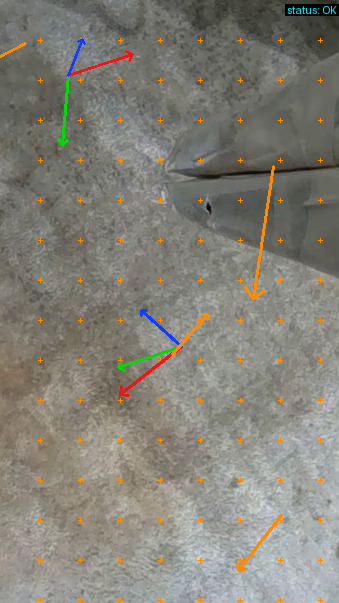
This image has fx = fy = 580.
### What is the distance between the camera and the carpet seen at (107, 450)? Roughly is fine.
49 cm.

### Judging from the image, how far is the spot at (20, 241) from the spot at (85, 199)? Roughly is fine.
6 cm.

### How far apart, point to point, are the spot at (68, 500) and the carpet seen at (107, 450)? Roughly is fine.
5 cm.

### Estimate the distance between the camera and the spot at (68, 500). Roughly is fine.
49 cm.

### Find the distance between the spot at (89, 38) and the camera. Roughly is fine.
44 cm.

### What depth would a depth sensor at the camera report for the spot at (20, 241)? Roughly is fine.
45 cm.

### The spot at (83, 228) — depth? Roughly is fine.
46 cm.

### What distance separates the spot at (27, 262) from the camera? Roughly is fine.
46 cm.

